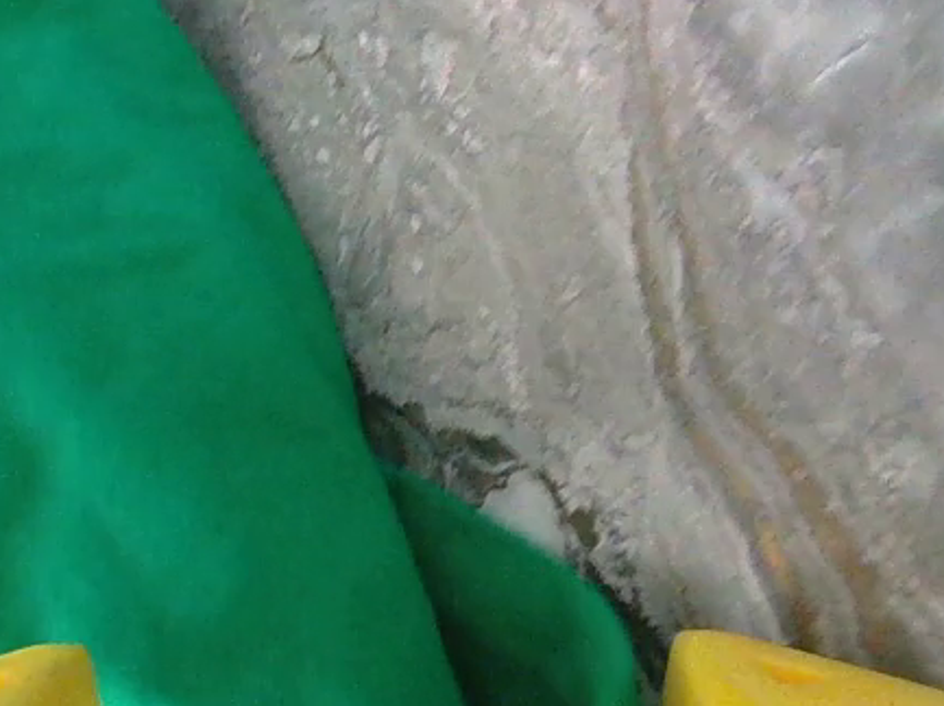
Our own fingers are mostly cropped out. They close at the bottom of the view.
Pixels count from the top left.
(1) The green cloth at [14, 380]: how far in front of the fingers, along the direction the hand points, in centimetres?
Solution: 4.2 centimetres.
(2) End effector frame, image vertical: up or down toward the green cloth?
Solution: Up.
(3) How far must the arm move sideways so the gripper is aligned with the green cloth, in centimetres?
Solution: Left: 5.3 centimetres.
